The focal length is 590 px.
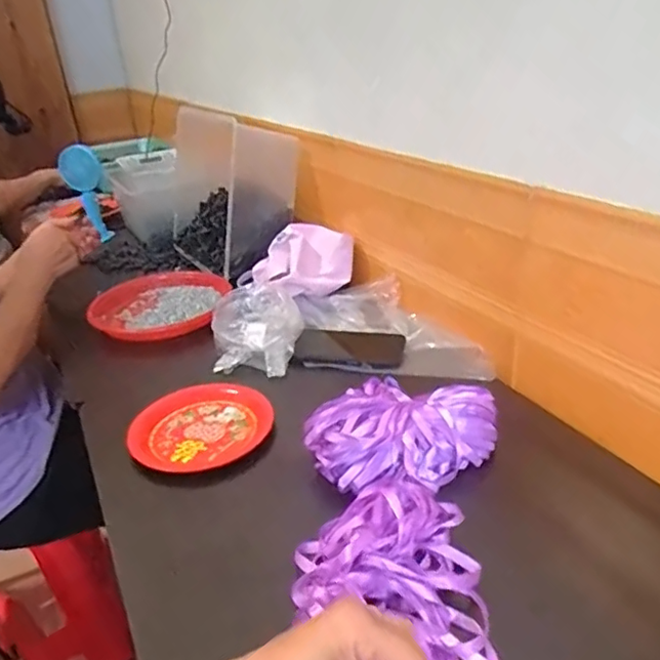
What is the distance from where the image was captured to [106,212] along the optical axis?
1.590m

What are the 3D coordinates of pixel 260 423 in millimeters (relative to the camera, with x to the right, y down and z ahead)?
(-83, 113, 716)

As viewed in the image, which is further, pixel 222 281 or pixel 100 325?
pixel 222 281

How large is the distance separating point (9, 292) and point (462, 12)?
1095 millimetres

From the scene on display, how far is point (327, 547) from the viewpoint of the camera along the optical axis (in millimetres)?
525

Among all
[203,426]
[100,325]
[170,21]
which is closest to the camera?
[203,426]

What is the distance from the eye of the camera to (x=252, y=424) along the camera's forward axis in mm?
727

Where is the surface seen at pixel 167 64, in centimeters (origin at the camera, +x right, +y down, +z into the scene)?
(-47.1, -77.1, 172.4)

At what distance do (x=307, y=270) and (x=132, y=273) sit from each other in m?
0.439

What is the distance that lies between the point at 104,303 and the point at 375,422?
650 millimetres

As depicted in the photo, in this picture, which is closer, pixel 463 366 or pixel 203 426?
pixel 203 426

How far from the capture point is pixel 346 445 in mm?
617

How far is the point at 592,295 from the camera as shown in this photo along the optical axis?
0.612m

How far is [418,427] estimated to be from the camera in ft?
2.037

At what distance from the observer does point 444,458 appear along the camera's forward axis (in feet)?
2.024

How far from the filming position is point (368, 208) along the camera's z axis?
3.426 feet

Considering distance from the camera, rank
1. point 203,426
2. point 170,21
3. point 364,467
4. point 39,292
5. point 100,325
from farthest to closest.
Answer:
point 170,21
point 39,292
point 100,325
point 203,426
point 364,467

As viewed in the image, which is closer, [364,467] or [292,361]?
[364,467]

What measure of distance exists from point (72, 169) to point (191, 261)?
1.582ft

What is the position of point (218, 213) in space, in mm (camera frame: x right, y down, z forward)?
(-236, -247, 1261)

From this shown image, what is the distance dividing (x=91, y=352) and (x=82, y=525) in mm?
357

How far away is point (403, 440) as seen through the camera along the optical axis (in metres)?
0.607

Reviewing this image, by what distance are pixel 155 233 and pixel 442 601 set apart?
1.243m
